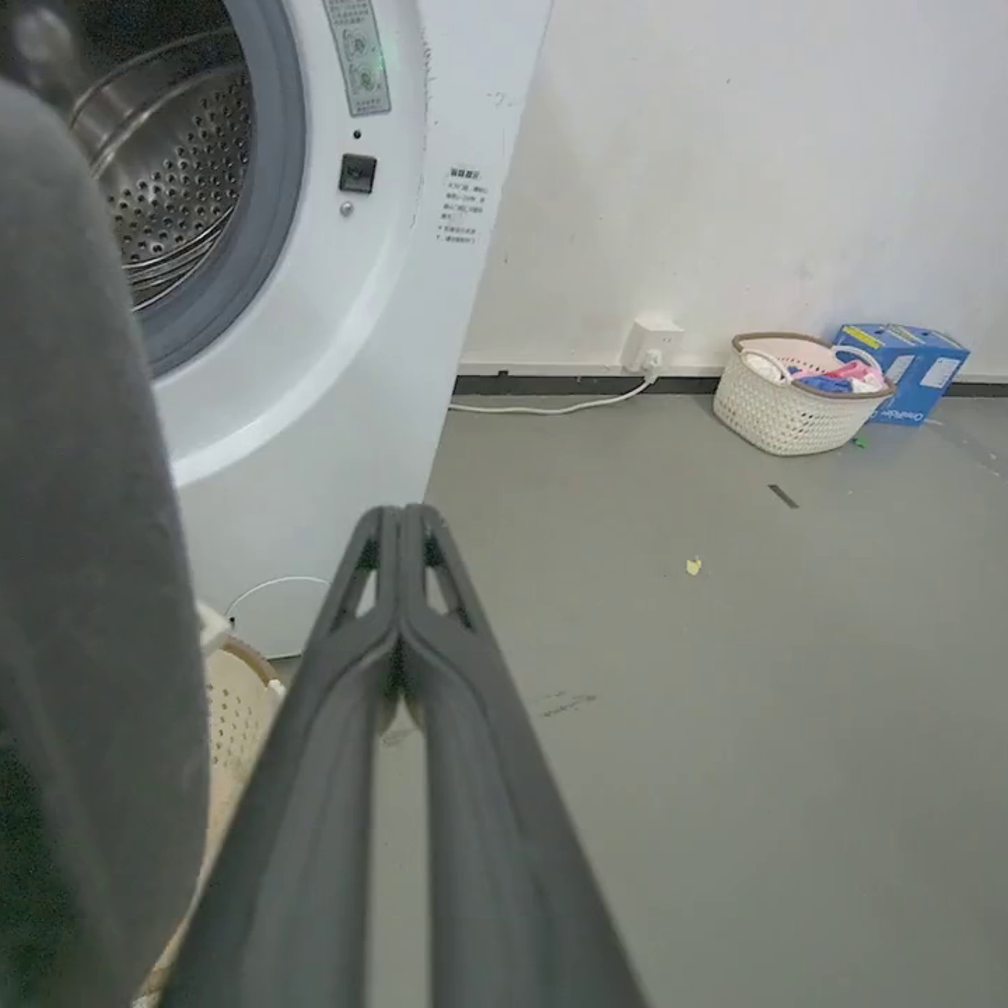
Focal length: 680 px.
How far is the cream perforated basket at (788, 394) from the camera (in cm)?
120.2
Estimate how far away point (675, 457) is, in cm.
120.7
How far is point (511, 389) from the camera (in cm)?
125.7
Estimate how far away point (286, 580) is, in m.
0.607
